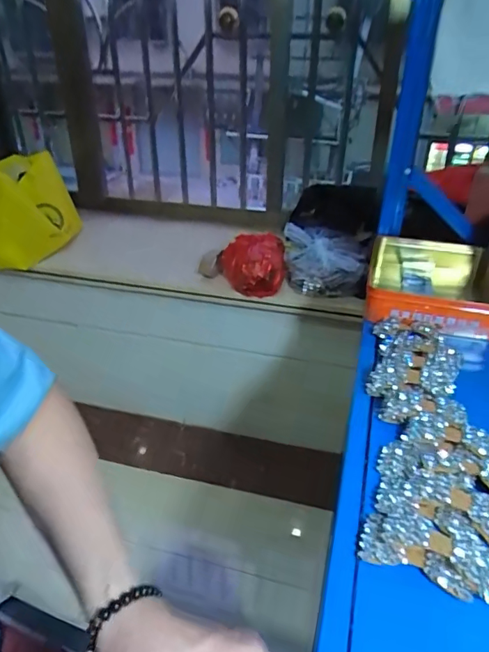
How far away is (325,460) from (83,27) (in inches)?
63.17

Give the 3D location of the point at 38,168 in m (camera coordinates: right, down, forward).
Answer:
(-0.662, -0.508, 1.534)

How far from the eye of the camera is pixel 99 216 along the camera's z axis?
5.839 feet

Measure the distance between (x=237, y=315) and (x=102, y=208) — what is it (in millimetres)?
939

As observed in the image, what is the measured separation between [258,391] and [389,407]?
84.7 cm

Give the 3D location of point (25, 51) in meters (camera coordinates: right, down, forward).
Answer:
(-0.804, -1.008, 1.749)

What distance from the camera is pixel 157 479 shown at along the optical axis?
1.280 m

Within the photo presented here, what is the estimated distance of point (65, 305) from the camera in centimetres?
138.1

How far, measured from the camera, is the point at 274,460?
1350 millimetres

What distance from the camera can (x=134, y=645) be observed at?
0.243 meters

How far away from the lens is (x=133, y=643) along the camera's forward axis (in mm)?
244

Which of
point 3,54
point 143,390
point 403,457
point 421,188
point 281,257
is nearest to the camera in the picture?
point 403,457

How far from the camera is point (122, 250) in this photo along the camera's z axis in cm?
167.3

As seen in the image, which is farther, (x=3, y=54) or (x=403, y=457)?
(x=3, y=54)

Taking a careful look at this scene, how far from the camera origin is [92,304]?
136.9cm

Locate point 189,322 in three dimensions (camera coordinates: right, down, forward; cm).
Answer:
(-15.3, -1.1, 131.3)

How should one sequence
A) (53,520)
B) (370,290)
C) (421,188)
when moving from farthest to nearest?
1. (421,188)
2. (370,290)
3. (53,520)

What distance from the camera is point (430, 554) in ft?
1.261

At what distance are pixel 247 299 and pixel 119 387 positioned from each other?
569mm

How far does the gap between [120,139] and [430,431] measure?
5.418 ft

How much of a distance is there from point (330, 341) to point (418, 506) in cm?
78.0

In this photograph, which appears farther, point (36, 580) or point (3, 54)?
point (3, 54)

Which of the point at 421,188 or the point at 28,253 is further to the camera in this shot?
the point at 28,253
